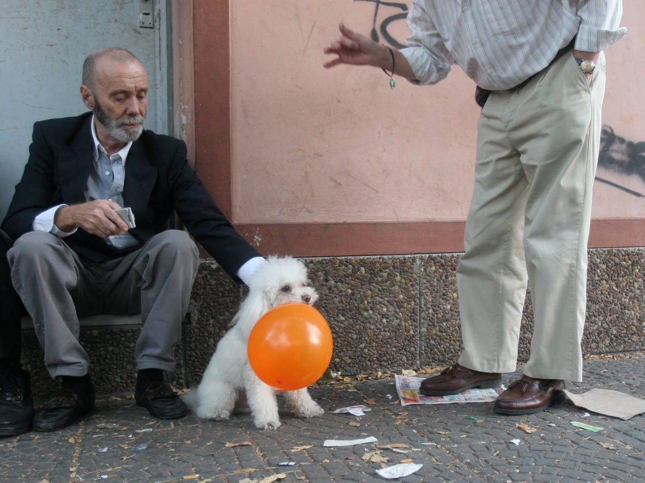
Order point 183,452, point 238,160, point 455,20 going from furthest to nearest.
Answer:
point 238,160, point 455,20, point 183,452

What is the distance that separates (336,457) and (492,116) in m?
1.63

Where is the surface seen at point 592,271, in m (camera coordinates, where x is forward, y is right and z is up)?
(3.92, 1.65, -0.18)

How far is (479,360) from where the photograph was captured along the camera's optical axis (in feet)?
9.82

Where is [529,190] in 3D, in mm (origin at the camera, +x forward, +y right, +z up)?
(2785, 900, 223)

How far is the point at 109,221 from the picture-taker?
266cm

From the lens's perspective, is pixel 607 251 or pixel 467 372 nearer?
pixel 467 372

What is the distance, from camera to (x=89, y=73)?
10.2 feet

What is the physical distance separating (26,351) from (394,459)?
191 centimetres

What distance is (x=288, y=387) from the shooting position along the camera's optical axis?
2.51m

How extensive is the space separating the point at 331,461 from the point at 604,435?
3.57 feet

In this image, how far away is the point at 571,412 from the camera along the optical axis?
2769mm

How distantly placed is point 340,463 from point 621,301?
98.9 inches

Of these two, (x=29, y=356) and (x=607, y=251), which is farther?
(x=607, y=251)

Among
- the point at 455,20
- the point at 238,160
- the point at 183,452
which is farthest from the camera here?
the point at 238,160

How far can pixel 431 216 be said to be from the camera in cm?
382

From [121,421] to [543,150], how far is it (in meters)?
2.16

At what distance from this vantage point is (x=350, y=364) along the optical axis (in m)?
3.59

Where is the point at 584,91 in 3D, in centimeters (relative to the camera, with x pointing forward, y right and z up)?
(260, 106, 61)

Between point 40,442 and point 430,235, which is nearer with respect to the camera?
point 40,442

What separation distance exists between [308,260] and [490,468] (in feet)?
5.32

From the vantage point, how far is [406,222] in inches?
147

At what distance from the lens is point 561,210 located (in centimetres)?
266
